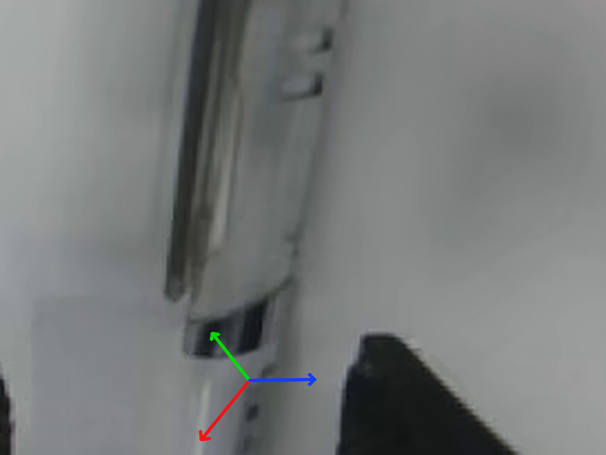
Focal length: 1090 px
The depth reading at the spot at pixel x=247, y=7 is 11.5 cm.
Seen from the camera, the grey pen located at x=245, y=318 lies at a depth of 12.7 cm.
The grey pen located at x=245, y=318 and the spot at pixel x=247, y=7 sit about 3.6 cm from each other.
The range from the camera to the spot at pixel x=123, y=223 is 13.1 cm.
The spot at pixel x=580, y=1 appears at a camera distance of 12.5 cm.
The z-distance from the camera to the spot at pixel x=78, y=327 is 13.6 cm.
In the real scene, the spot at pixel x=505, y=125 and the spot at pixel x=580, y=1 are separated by 1.6 cm, point to point.
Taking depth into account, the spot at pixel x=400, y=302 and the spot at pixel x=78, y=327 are 4.0 cm apart.
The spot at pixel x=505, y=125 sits 13.0 cm from the camera.
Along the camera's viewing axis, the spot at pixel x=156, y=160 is 12.8 cm out.
